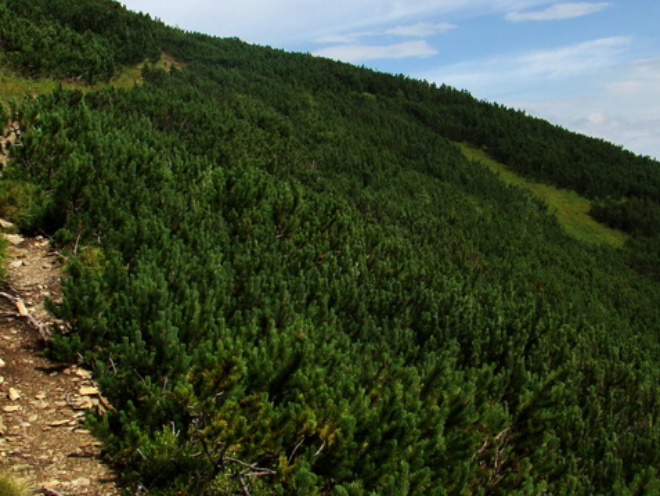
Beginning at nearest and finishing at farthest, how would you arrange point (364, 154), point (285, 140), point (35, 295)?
point (35, 295) < point (285, 140) < point (364, 154)

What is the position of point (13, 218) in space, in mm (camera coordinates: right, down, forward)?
(-4921, -464, 9023)

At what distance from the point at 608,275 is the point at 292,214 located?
2081cm

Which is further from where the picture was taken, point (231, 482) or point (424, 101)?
point (424, 101)

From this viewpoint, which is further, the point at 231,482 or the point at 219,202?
the point at 219,202

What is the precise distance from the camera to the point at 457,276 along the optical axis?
664 inches

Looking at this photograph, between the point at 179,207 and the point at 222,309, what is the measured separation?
3856 millimetres

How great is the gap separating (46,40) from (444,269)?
43.9 feet

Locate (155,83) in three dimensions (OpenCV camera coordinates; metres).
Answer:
(-6.42, -6.04, 21.70)

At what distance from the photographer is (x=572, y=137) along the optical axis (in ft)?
172

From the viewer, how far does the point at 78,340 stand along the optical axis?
6.35 m

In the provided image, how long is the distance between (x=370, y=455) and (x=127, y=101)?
13.7m

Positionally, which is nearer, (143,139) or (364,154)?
(143,139)

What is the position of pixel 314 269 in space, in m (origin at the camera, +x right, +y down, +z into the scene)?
(-0.31, 0.39, 11.28)

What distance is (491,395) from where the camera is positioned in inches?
413

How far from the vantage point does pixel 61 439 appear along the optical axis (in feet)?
17.5

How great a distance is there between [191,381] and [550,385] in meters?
7.28

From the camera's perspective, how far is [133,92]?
58.0 feet

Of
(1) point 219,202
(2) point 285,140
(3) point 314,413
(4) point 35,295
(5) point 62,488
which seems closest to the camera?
(5) point 62,488

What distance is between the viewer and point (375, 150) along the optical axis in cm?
3055

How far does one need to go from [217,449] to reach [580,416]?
26.0 ft

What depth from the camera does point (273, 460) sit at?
5.43 meters

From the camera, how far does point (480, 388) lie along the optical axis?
33.3 ft
